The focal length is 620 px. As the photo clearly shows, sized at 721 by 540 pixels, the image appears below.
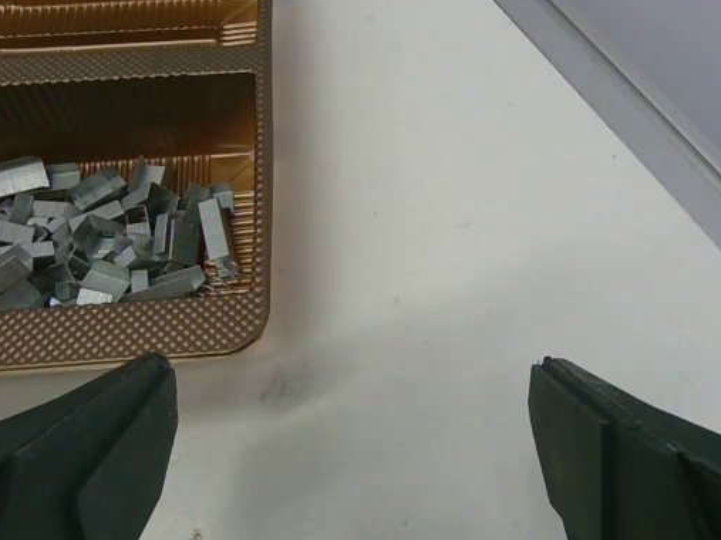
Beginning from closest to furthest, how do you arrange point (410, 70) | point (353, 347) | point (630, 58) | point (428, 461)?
point (428, 461) → point (353, 347) → point (410, 70) → point (630, 58)

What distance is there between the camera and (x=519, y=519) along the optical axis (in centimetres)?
18.7

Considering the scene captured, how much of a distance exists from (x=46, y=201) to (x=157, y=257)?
6.3cm

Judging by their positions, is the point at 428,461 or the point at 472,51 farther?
the point at 472,51

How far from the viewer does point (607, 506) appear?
10.3 cm

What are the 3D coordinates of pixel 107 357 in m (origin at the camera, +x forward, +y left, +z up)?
(0.168, 0.069, -0.024)

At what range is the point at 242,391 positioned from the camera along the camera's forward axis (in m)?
0.212

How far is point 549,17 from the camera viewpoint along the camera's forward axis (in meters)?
0.341

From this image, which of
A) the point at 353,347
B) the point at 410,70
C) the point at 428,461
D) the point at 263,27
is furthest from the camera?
the point at 410,70

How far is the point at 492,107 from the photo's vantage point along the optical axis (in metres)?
0.289

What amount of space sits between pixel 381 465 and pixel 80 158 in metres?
0.174

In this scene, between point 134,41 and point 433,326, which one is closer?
point 433,326

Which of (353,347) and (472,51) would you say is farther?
(472,51)

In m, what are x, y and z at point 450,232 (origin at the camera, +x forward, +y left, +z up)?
(0.249, -0.036, 0.015)

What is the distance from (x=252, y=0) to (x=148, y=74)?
4.16 inches

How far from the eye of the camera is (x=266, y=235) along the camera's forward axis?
18.8 centimetres

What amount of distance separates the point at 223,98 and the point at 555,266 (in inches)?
5.64

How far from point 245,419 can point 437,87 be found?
0.181m

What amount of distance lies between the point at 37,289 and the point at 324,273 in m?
0.102

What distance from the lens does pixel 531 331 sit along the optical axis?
0.735ft

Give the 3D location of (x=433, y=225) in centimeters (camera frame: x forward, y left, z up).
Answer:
(25.1, -3.0, 1.8)

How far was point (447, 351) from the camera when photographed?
8.65 inches

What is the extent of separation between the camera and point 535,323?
0.226 meters
